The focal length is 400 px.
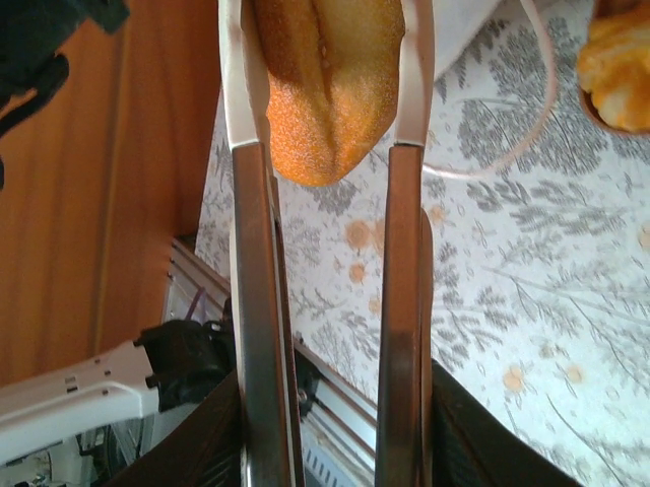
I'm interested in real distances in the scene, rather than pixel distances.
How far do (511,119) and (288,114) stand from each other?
22.1cm

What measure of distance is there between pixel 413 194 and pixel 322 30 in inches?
2.68

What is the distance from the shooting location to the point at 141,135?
0.613 meters

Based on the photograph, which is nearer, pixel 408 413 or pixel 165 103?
pixel 408 413

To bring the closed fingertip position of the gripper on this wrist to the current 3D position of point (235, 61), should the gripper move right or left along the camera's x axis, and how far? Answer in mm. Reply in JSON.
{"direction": "left", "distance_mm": 23}

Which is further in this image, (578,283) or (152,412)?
(152,412)

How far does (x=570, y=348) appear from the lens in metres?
0.262

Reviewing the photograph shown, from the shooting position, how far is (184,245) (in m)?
0.694

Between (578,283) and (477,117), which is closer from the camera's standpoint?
(578,283)

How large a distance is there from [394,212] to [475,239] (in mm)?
249

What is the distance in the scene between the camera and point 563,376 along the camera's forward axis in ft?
0.869

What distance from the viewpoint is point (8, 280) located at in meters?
0.564

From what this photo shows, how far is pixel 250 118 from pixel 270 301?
40 mm

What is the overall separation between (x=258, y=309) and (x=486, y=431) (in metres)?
0.046

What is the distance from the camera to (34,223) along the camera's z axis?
0.558 m

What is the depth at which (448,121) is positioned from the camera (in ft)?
1.062

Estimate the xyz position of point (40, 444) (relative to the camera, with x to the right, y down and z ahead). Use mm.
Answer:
(-245, 169, 335)

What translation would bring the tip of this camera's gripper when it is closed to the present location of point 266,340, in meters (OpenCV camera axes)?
(-0.014, -0.014, -0.018)

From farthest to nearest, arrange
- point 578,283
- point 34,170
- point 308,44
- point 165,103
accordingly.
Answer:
point 165,103, point 34,170, point 578,283, point 308,44

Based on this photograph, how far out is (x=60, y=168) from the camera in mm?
555

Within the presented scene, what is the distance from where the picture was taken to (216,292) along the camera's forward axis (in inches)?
23.79

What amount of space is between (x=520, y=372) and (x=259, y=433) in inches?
10.52

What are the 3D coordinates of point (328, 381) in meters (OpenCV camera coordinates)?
(0.002, 0.146, 0.427)

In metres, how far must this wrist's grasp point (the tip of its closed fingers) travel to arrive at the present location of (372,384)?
0.310

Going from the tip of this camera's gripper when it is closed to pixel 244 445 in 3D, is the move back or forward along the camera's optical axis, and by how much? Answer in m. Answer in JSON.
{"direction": "back", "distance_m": 0.019}

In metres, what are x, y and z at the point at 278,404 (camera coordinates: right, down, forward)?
(-0.009, 0.030, 0.075)

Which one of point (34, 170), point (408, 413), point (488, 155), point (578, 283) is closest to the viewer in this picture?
point (408, 413)
